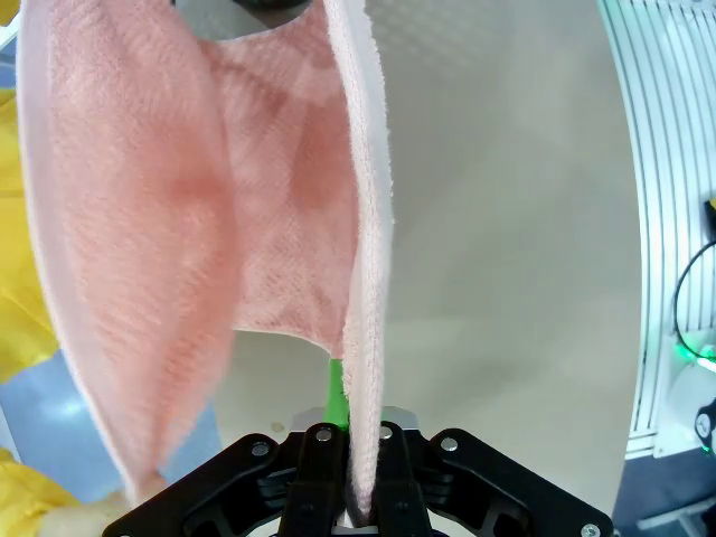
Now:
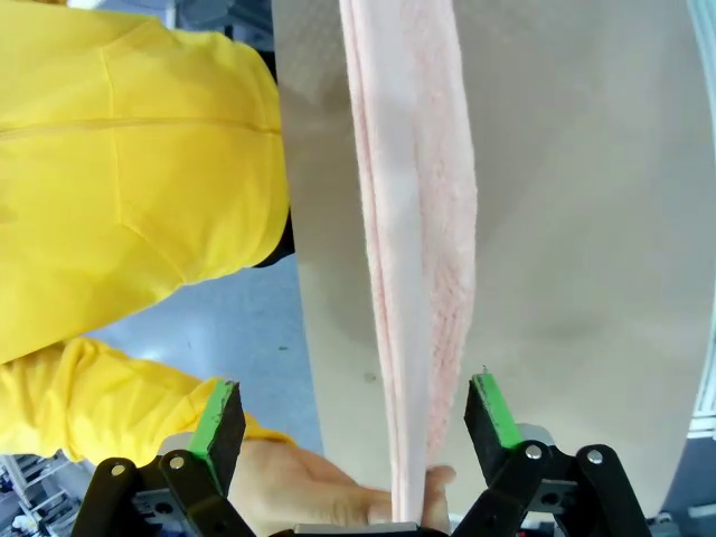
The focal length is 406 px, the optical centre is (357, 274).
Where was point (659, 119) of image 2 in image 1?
[571, 140]
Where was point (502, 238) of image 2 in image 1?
[406, 275]
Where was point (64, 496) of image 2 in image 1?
out of view
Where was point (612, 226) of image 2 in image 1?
[523, 255]
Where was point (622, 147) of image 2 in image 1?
[531, 172]
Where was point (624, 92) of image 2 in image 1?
[533, 115]
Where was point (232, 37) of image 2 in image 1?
hidden
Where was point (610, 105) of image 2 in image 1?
[517, 129]
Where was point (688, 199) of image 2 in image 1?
[605, 221]
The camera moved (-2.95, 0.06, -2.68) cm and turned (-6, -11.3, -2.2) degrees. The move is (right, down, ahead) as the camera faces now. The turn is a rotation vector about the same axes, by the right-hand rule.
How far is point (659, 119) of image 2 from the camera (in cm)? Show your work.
Match in image 1: (571, 140)
Lens distortion: too large to triangulate
Depth ≈ 36.5 cm
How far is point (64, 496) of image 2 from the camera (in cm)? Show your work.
Match in image 1: out of view, so can't triangulate
Depth ≈ 348.4 cm
